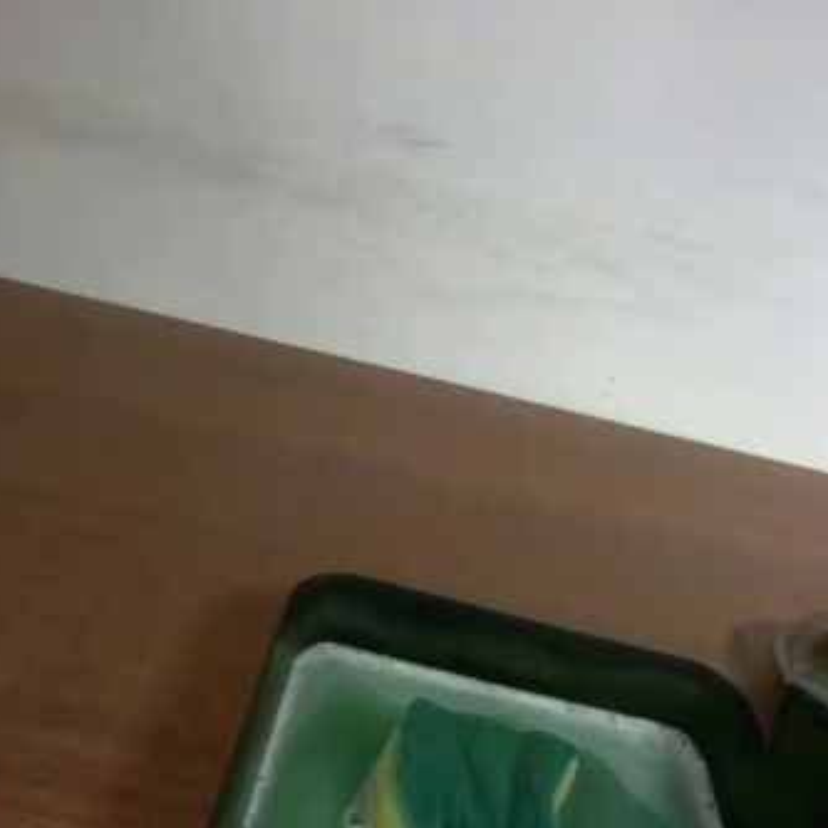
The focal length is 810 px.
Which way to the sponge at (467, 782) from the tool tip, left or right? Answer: Right.
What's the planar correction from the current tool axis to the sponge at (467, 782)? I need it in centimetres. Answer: Right by 2.9 centimetres / down by 14.5 centimetres.
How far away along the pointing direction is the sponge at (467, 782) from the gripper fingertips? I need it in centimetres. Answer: 12.0 centimetres.
